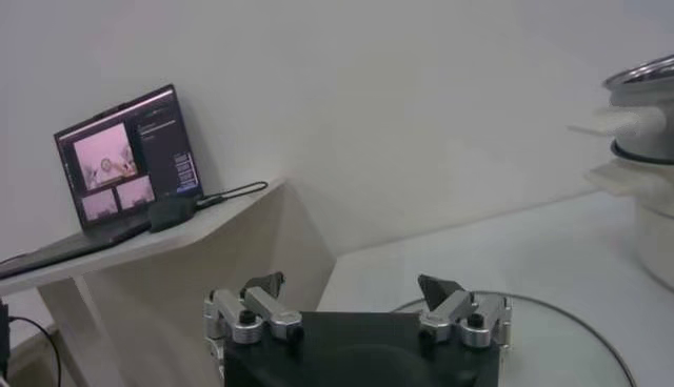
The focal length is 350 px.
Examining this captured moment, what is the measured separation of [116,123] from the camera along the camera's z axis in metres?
0.774

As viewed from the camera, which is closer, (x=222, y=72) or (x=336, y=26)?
(x=336, y=26)

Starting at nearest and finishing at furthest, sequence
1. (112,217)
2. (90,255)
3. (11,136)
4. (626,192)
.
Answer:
(626,192) < (90,255) < (112,217) < (11,136)

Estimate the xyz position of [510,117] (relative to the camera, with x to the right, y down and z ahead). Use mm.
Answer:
(314, -143, 632)

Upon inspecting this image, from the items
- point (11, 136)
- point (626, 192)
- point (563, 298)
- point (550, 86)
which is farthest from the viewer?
point (11, 136)

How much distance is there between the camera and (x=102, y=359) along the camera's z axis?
782mm

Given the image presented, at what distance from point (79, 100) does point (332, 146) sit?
2.027 ft

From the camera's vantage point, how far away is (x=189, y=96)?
2.461 feet

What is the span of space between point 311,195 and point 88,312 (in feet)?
1.845

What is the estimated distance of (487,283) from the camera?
0.484 meters

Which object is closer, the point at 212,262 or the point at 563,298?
the point at 563,298

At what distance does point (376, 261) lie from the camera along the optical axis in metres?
0.665

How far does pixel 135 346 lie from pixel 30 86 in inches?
28.50

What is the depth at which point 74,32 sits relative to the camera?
30.18 inches

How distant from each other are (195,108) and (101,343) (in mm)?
578

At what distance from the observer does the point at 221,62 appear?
2.351 ft

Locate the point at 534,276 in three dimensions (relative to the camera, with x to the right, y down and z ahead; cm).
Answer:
(26.3, 10.9, 46.3)

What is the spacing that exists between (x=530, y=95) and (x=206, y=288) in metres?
0.829

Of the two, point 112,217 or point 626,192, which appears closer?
point 626,192

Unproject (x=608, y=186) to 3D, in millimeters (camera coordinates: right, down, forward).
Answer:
(275, -9, 350)

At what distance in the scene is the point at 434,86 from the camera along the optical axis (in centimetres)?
64.6

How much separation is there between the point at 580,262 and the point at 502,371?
0.216 metres

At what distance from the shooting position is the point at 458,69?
630 millimetres
